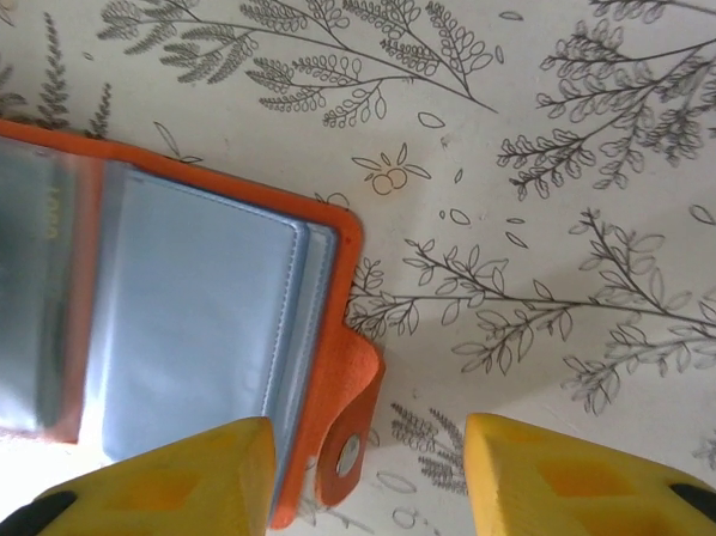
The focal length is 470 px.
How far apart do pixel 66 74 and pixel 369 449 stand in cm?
14.1

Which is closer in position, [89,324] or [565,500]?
[565,500]

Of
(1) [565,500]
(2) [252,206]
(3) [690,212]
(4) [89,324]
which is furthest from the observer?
(4) [89,324]

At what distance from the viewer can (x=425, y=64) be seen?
106 millimetres

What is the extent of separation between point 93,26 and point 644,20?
14.0 centimetres

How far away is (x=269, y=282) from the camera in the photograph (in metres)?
0.123

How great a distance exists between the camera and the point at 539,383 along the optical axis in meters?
0.113

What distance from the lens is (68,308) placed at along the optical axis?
14.3cm

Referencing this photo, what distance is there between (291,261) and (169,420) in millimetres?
65

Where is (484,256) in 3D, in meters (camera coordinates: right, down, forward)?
(0.030, -0.003, 0.111)

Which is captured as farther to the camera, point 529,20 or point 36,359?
point 36,359

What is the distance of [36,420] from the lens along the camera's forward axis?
0.155 meters

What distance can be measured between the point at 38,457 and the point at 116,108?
135mm

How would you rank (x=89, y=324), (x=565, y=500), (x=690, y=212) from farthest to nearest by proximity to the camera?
1. (x=89, y=324)
2. (x=690, y=212)
3. (x=565, y=500)

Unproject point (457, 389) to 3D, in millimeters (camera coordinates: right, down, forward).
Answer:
(26, 31, 120)

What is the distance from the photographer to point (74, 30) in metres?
0.133

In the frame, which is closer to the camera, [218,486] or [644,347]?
[218,486]

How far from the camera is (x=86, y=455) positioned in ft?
0.544

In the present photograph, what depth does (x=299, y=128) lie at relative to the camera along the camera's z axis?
0.390ft

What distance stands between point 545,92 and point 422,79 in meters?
0.028

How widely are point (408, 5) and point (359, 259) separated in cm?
6.1

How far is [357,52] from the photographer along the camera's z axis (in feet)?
0.362

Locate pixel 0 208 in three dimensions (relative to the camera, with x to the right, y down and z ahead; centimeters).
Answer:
(-10.5, -1.7, 13.6)
